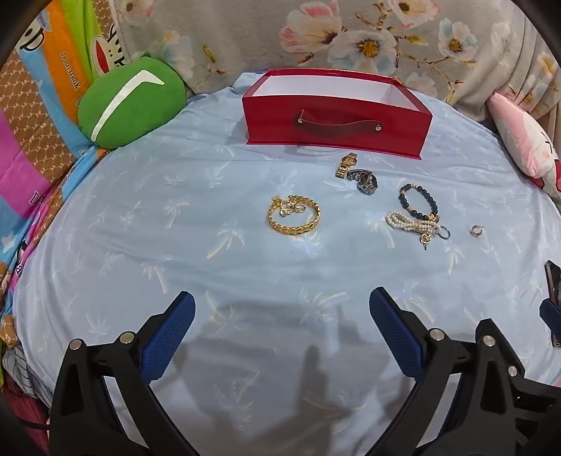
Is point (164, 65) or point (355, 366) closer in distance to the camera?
point (355, 366)

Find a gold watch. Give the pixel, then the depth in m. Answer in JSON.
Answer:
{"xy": [346, 165], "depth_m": 0.296}

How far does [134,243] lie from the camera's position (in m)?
0.237

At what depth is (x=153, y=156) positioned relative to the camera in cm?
38.8

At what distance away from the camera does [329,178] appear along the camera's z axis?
29.0 cm

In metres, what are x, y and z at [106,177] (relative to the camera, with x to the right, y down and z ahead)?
(-0.402, -0.116, 0.366)

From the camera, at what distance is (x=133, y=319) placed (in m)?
0.171

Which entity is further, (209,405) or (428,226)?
(428,226)

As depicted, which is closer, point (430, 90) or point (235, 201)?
point (235, 201)

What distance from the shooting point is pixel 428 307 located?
16.2 cm

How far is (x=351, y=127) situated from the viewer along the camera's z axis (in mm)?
297

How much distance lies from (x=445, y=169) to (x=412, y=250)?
22.8cm

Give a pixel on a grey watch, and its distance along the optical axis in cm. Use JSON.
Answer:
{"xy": [366, 181], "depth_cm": 26.4}

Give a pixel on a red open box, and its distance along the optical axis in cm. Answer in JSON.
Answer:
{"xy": [337, 128], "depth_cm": 29.7}

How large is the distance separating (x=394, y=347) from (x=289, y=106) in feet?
1.106

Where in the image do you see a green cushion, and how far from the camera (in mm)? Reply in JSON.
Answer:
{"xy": [132, 102], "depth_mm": 428}

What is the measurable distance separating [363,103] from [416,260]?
0.781 ft

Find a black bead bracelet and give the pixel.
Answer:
[419, 202]

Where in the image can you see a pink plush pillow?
(526, 144)

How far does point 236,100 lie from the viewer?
1.659 feet

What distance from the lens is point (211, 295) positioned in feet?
0.625

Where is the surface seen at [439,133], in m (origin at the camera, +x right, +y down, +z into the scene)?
(0.406, -0.241, 0.400)

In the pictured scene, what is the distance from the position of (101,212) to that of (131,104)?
1.212 ft
